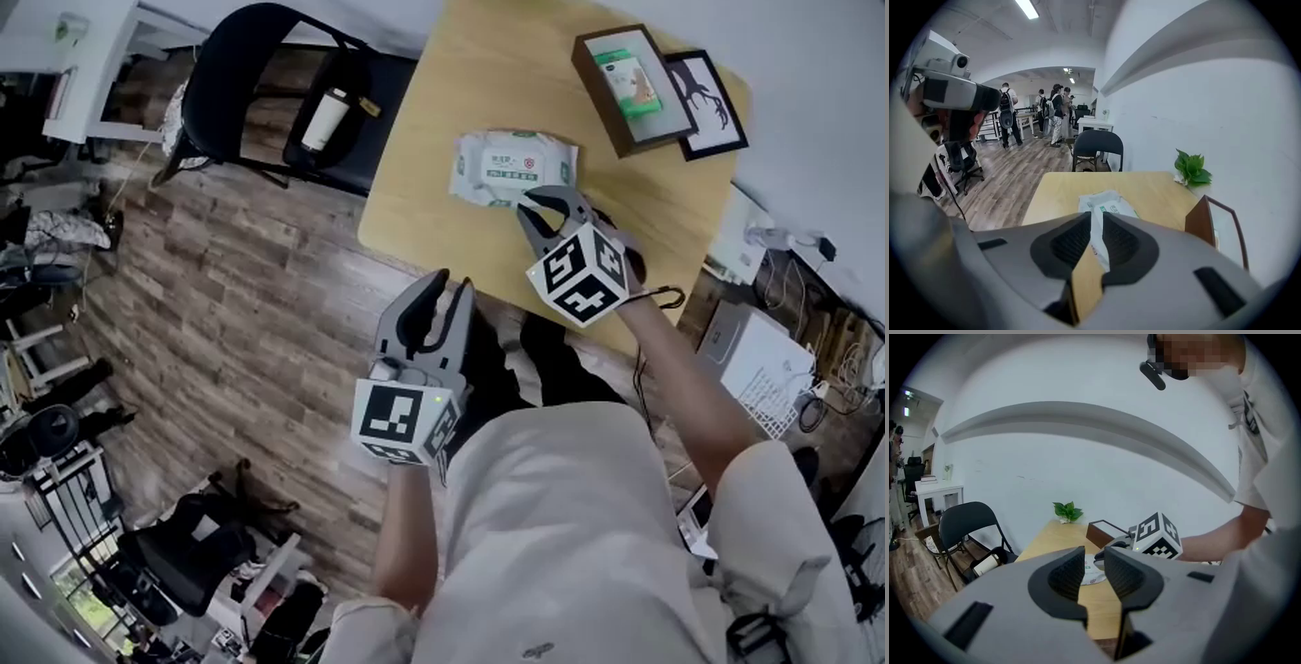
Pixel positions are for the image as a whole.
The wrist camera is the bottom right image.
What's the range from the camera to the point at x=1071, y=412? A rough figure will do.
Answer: 52 centimeters
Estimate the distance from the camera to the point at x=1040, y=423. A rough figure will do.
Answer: 57 centimeters
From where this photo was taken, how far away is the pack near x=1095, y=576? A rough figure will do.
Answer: 27 centimeters
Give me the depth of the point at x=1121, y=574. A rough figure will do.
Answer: 8 centimeters
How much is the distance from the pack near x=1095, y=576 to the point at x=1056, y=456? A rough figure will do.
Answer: 71 centimeters
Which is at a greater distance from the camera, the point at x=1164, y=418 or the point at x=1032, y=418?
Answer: the point at x=1032, y=418
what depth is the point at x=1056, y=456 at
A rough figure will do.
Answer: 63 centimeters
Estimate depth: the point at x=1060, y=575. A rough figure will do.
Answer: 7 centimeters
